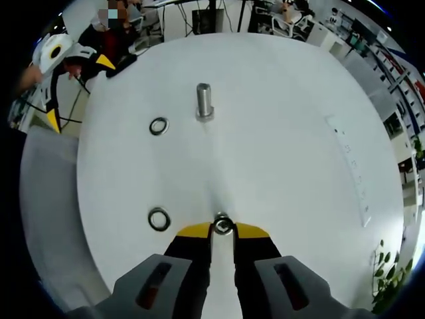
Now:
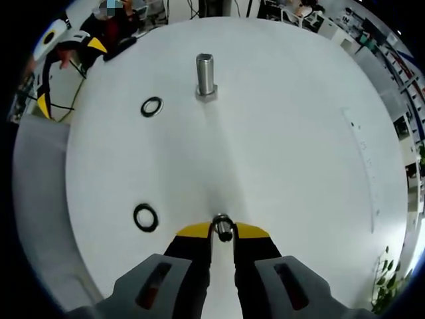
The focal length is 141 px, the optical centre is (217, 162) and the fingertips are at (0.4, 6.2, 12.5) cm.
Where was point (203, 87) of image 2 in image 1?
[202, 110]
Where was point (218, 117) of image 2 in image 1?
[215, 133]
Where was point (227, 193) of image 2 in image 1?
[225, 197]
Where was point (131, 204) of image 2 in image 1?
[145, 208]
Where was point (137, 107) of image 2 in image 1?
[146, 126]
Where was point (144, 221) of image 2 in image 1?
[158, 222]
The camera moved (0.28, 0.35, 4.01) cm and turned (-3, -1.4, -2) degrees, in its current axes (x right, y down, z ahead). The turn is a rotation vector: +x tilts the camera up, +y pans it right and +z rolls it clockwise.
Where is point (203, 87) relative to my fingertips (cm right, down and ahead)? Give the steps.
In image 1: (202, 110)
Lens distortion: too large to triangulate
Depth ≈ 15.9 cm
Right of the camera ≈ -1.8 cm
Down from the camera ≈ -9.5 cm
From the fingertips = (right, down, depth) - fingertips = (-1.8, -9.5, 15.9) - (0.4, 6.2, 12.5) = (-2.2, -15.7, 3.4) cm
Would closing now pinch that exact spot? no
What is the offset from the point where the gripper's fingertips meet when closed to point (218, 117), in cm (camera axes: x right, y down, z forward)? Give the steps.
In image 1: (215, 133)
Lens distortion: small
Without the rotation = (215, 133) rotated by (3, 1.4, 2) degrees = (220, 125)
Parallax in y = 125 - 117 = 8 px, too small to triangulate
Depth ≈ 17.4 cm
Right of the camera ≈ 0.1 cm
Down from the camera ≈ -5.8 cm
From the fingertips = (right, down, depth) - fingertips = (0.1, -5.8, 17.4) - (0.4, 6.2, 12.5) = (-0.3, -12.0, 4.9) cm
Would closing now pinch that exact spot? no
